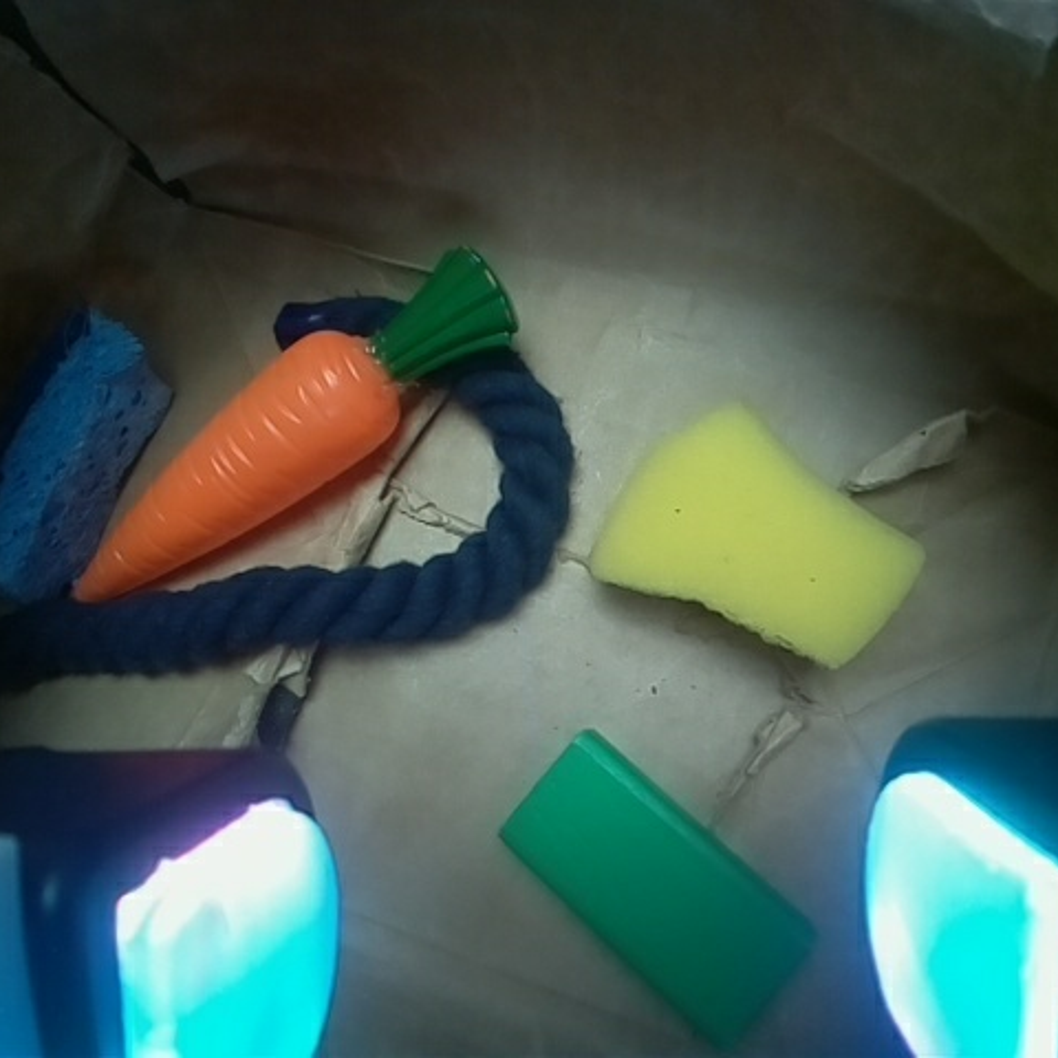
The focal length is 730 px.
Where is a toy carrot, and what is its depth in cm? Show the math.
Location: (261, 461)
Edges: (247, 386), (325, 484)
Apparent size = √((325 - 247)² + (484 - 386)²) = 125 px
Real size ≈ 2.8 cm
Depth = focal length · real size / apparent size = 730 · 2.8 / 125 = 16.4 cm
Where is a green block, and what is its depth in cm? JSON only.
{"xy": [653, 887], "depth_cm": 14.4}
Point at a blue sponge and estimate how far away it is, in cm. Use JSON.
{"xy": [60, 450], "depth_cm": 16.3}
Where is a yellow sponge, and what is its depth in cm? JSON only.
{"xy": [757, 536], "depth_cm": 13.4}
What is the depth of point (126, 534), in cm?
16.8
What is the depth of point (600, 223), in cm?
17.7
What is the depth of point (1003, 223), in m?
0.117
